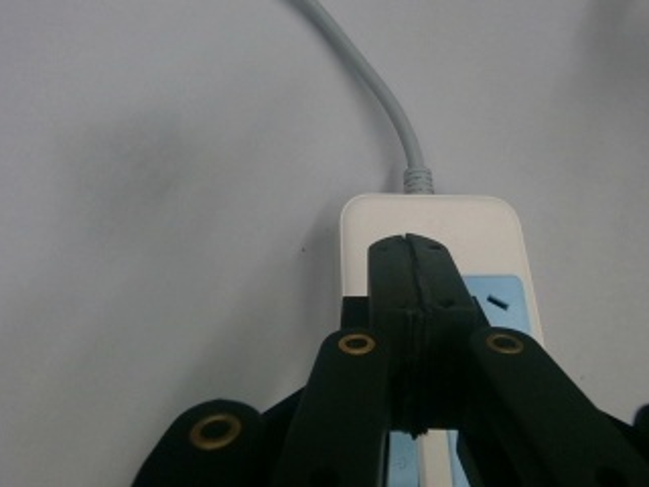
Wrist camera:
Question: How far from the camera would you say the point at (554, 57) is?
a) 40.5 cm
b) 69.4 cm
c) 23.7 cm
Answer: c)

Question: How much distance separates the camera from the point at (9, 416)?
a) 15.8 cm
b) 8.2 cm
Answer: a)

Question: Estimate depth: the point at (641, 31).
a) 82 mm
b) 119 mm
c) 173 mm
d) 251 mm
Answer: d)

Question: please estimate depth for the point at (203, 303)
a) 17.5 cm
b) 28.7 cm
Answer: a)

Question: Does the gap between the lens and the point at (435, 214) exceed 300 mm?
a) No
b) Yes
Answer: a)

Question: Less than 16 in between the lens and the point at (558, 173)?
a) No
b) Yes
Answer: b)

